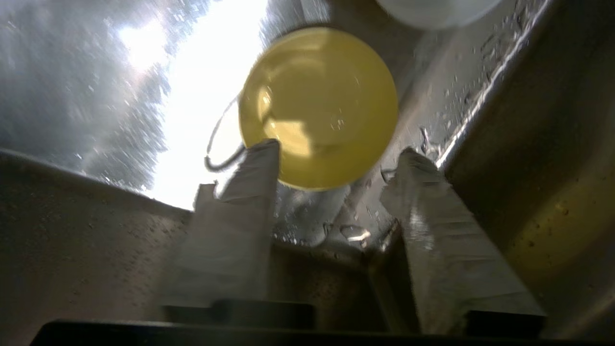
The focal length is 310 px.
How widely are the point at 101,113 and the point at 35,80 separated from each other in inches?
2.02

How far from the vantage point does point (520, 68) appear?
0.847ft

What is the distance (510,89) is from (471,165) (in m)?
0.071

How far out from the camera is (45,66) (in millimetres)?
238

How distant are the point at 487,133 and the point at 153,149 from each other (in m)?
0.290

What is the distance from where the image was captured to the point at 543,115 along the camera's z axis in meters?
0.232

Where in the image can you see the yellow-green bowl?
[317,105]

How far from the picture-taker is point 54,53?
0.237 meters

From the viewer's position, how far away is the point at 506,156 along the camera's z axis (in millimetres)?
248

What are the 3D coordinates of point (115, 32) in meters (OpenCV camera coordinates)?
(-0.152, -0.111, 0.240)

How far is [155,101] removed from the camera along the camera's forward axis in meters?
0.254

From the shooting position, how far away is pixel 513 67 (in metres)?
0.264

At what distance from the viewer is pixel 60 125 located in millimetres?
253

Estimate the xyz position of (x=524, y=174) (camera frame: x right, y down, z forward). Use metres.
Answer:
(0.164, 0.000, 0.233)
